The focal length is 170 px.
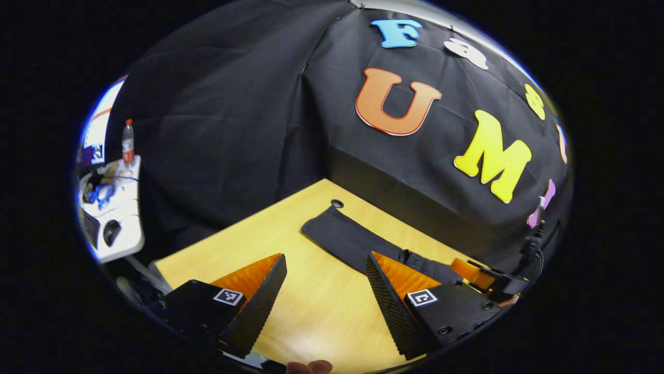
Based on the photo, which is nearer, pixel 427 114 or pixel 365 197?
pixel 427 114

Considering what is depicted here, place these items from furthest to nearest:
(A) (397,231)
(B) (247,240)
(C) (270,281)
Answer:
1. (A) (397,231)
2. (B) (247,240)
3. (C) (270,281)

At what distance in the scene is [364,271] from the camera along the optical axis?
383 millimetres

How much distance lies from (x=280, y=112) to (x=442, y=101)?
700mm

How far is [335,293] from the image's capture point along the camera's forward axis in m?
0.31

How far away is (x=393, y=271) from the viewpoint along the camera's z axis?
10.7 centimetres

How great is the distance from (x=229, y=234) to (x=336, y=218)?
341 millimetres

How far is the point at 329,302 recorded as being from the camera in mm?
279

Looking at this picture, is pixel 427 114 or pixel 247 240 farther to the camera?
pixel 427 114

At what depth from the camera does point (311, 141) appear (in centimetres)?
76.4

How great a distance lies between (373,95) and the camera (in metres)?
0.57

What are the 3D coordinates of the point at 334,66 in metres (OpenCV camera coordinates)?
(0.015, -0.636, 0.552)

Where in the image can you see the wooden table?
(311,332)

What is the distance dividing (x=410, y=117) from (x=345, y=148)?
0.31 m

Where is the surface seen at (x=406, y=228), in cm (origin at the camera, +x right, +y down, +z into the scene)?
(34.1, 19.8, 67.8)

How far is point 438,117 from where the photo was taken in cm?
48.1

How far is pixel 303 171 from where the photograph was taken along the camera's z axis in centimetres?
86.4

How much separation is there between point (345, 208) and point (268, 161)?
0.45m
